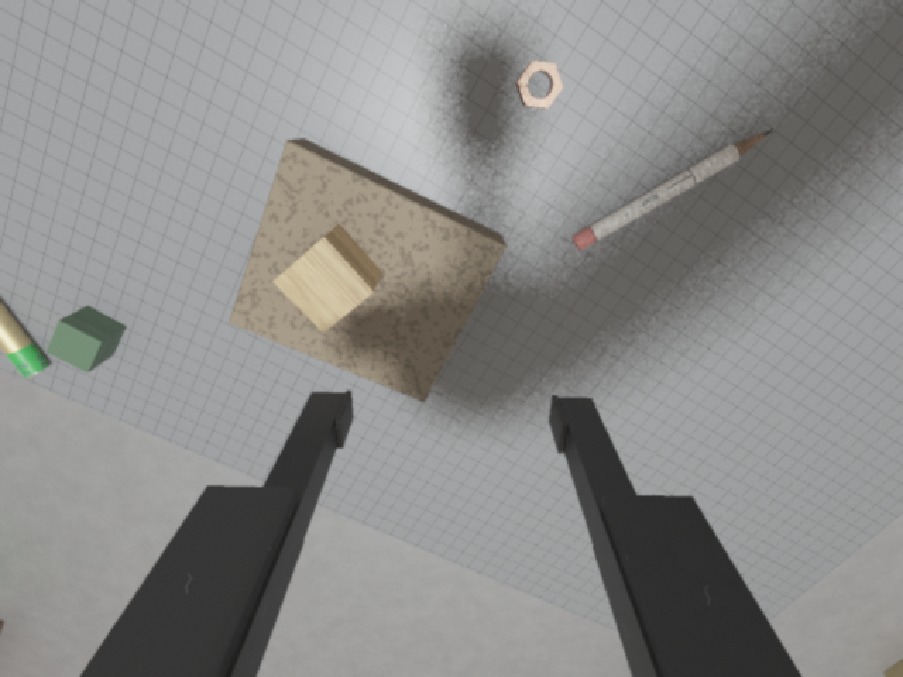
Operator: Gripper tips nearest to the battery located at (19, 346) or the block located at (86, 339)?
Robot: The block
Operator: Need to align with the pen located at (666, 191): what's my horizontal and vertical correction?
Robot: Right by 11.2 cm, up by 5.0 cm
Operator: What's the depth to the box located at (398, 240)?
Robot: 24.8 cm
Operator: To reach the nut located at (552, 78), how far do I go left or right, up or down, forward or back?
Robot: Right by 4.7 cm, up by 10.3 cm, forward by 13.1 cm
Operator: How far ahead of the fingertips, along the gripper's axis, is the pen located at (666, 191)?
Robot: 13.2 cm
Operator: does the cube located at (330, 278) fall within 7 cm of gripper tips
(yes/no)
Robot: No
